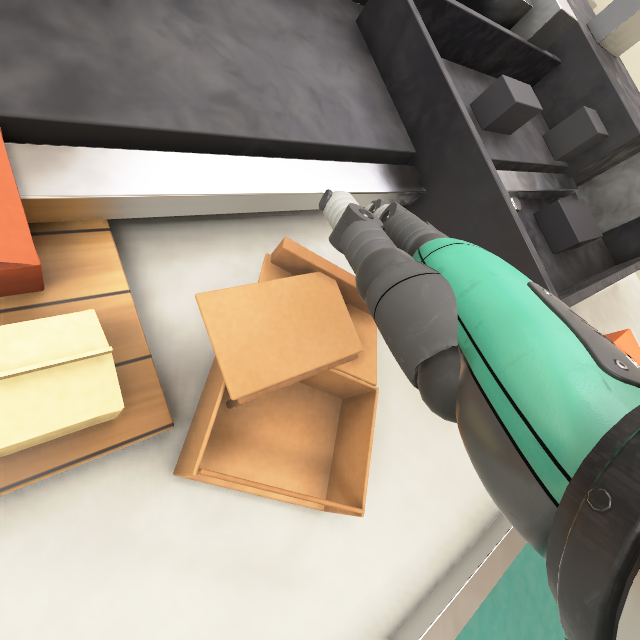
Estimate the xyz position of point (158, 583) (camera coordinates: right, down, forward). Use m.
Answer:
(-0.103, 0.169, 0.238)

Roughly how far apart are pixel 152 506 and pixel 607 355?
27.1cm

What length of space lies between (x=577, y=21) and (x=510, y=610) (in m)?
1.825

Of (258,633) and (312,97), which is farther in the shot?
(312,97)

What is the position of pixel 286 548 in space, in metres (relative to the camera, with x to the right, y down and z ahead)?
(-0.026, 0.176, 0.287)

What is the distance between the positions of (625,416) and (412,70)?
19.84 inches

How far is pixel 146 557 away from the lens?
0.239m

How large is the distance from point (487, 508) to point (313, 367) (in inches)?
11.56

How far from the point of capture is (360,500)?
277 millimetres

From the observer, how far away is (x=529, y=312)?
8.9 cm

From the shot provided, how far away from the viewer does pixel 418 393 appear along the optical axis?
1.371 feet

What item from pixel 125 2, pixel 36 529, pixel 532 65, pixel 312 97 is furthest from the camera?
pixel 532 65

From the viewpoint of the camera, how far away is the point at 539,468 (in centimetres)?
6.7

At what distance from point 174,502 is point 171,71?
0.332 metres

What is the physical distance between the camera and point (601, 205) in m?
0.889

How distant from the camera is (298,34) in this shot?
415 mm

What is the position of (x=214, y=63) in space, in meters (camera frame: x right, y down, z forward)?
(-0.094, -0.228, 0.331)

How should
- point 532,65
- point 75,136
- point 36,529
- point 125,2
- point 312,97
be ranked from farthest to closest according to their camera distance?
point 532,65 > point 312,97 > point 125,2 > point 75,136 > point 36,529

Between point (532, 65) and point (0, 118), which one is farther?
point (532, 65)

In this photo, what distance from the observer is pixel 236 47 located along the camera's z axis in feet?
1.160

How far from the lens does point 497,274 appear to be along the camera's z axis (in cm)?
10.4

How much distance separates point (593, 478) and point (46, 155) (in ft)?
1.023

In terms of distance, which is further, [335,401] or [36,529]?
[335,401]
